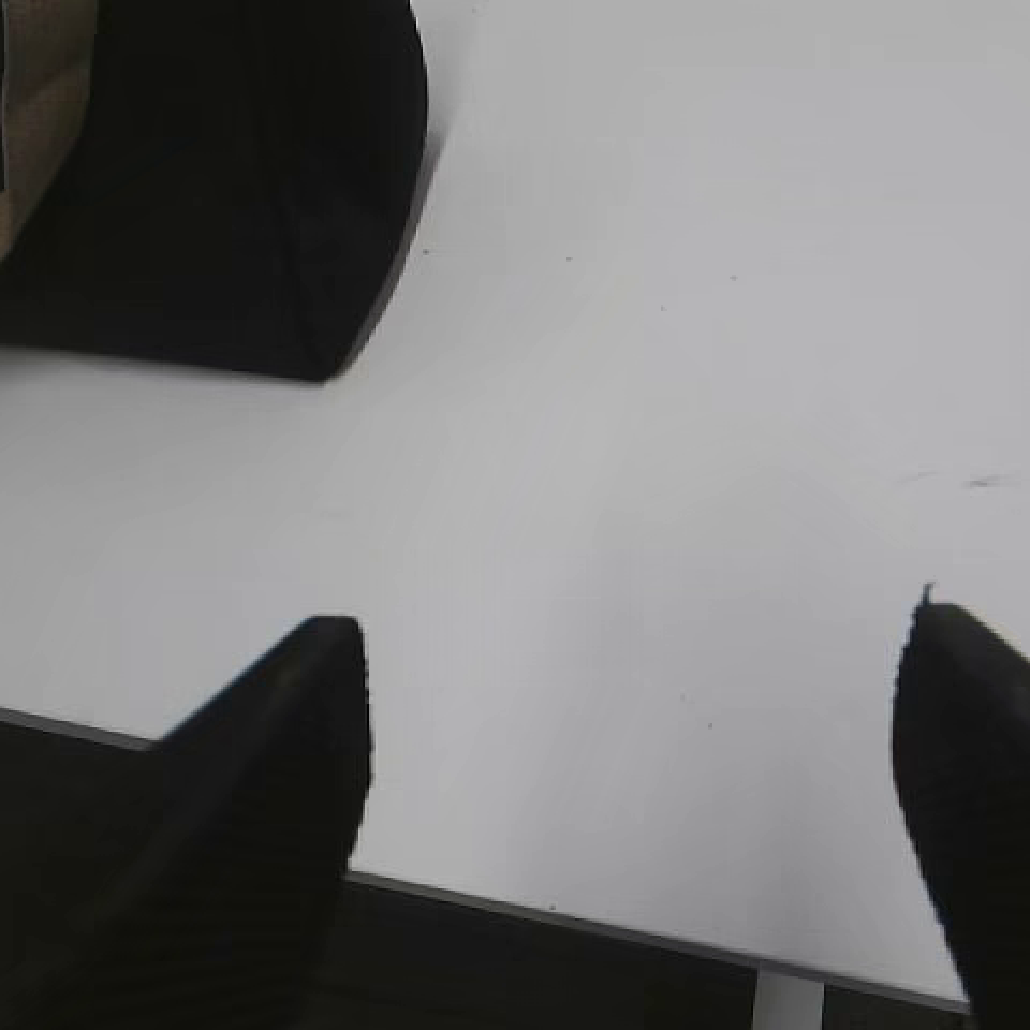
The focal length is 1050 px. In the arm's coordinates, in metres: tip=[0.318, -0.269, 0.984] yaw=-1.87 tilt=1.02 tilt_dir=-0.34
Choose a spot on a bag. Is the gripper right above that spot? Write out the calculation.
Bag: at (194, 170)
Where the gripper would land: (574, 981)
Offset right in the picture ≈ -0.132 m
Offset up in the picture ≈ 0.235 m
Picture right, in the arm's axes = (cos(yaw), sin(yaw)) = (cos(-1.87), sin(-1.87)) = (-0.295, -0.956)
Picture up, in the arm's axes = (-sin(yaw), cos(yaw)) = (0.956, -0.295)
Move = offset right × picture right + offset up × picture up = -0.132 × (-0.295, -0.956) + 0.235 × (0.956, -0.295) = (0.264, 0.057) m
New position = tip + move = (0.318, -0.269) + (0.264, 0.057) = (0.582, -0.212) m
Distance to move = √(0.264² + 0.057²) = 0.270 m
Lined up (within 0.02 m)? 0.270 ≥ 0.02, so no
